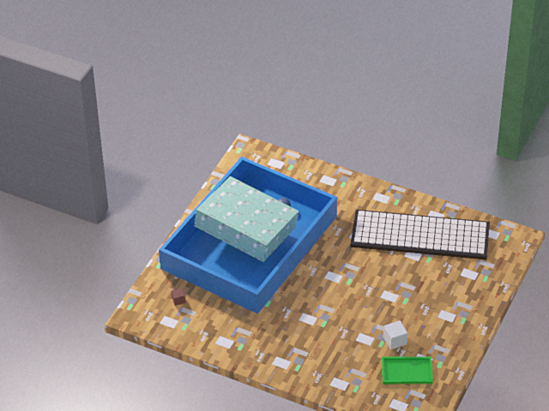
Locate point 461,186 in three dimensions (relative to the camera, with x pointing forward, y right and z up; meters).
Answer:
(6.063, 0.617, 0.064)

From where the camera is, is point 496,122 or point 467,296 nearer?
point 467,296

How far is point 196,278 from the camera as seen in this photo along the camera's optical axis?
471.5cm

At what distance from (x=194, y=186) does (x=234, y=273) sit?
53.15 inches

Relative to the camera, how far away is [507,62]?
19.214 ft

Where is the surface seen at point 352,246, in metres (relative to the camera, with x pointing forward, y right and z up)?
(4.815, 0.206, -0.107)

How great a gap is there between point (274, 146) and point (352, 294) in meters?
0.585

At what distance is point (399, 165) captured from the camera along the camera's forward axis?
6.133 meters

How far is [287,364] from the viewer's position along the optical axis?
455.0cm

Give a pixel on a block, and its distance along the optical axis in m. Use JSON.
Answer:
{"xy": [178, 296], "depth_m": 4.669}

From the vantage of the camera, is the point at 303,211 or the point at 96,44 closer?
the point at 303,211

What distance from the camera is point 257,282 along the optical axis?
4737 millimetres

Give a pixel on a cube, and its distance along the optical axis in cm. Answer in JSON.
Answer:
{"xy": [395, 335], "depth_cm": 455.3}

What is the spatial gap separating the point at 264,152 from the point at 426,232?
536mm

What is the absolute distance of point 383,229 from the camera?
4843mm

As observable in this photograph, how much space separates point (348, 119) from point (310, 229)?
157.5 cm

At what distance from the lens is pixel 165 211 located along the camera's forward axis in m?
5.996

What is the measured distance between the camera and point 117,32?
662.5cm
